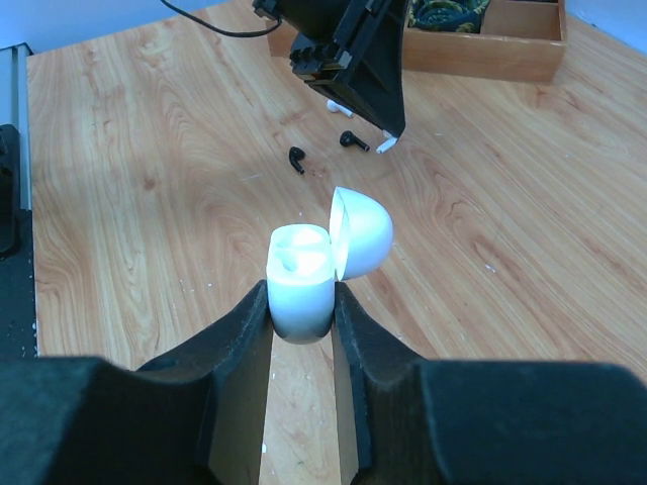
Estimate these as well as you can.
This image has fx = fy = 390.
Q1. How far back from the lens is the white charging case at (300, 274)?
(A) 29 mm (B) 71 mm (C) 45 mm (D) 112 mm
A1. D

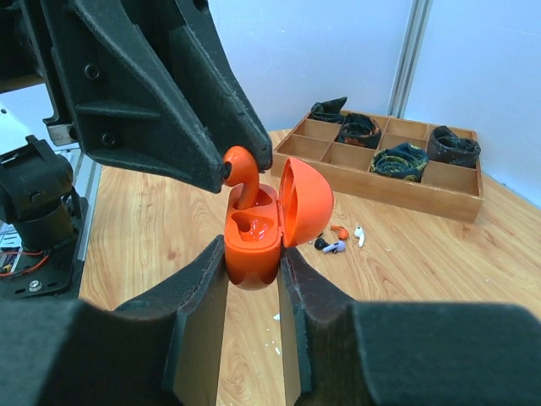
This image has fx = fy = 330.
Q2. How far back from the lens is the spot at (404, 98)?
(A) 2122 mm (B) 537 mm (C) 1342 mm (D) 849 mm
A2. D

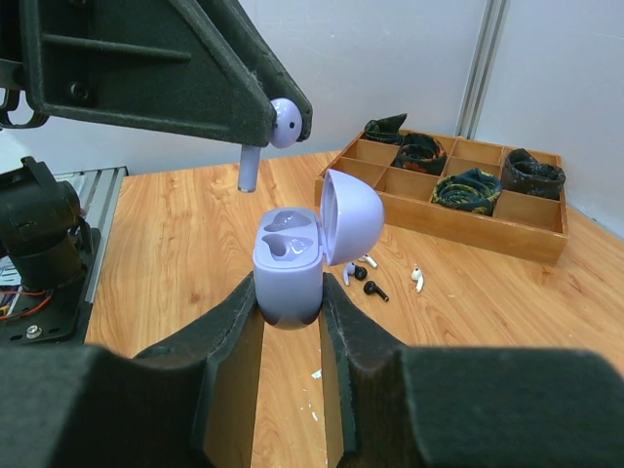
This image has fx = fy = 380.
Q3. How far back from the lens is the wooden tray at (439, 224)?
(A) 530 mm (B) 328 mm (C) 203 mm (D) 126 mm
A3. A

